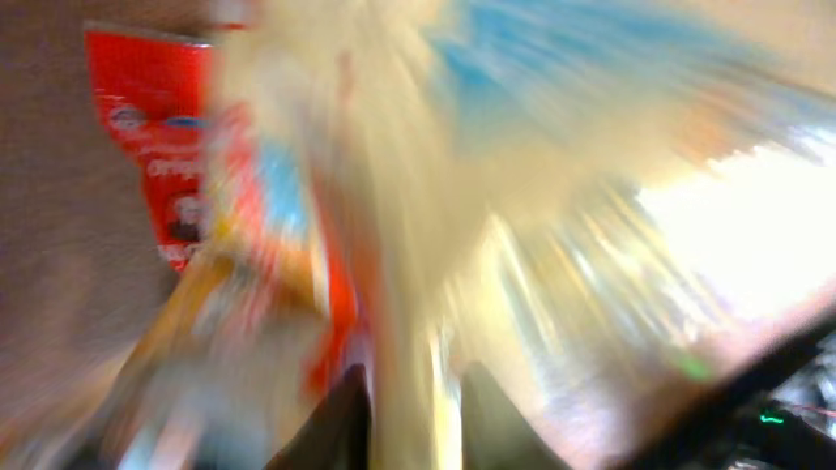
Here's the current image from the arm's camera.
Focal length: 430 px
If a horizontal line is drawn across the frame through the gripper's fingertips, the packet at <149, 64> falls above it.
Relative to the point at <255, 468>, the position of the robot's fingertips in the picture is higher.
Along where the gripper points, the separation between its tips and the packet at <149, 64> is 10.5 centimeters.
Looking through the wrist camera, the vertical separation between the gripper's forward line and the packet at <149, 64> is 6.0 centimeters up.
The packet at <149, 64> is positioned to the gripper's left.
